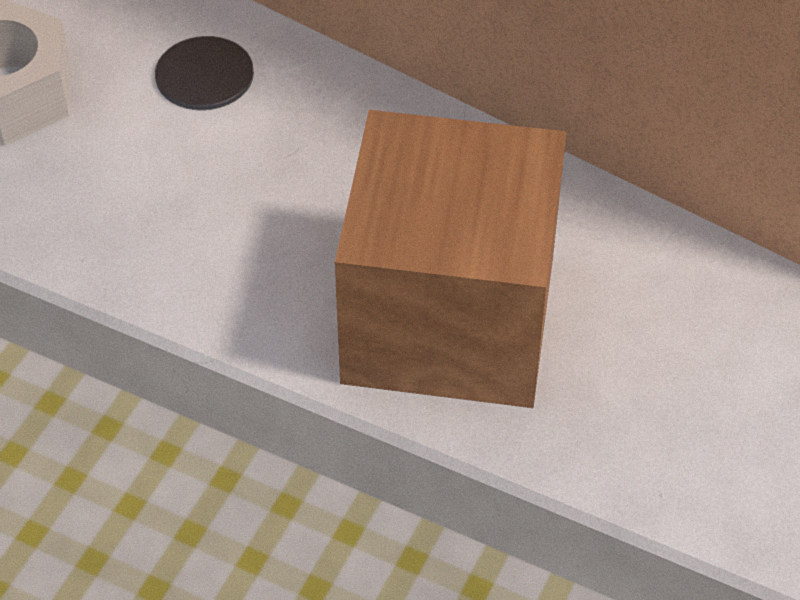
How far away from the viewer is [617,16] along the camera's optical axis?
0.42 m

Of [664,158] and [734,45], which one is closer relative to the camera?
[734,45]

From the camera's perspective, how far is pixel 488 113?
1.550 feet

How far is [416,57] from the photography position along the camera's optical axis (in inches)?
18.66

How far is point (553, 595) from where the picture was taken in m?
1.45

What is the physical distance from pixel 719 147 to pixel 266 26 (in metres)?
0.13

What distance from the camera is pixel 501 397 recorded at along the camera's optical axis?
415 mm

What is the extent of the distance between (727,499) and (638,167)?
9.3 centimetres

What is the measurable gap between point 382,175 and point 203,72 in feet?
0.32

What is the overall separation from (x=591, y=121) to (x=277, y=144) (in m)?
0.08

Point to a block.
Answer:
(448, 257)

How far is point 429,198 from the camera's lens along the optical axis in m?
0.40

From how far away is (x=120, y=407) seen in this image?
156.3 cm

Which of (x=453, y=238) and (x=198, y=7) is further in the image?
(x=198, y=7)

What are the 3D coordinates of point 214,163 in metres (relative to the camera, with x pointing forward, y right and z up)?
(0.462, -0.047, 0.035)

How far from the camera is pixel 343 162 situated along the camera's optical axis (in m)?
0.46

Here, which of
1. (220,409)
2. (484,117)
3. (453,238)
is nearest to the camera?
(453,238)

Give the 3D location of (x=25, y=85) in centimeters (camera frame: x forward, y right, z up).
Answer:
(45.5, -9.4, 5.4)
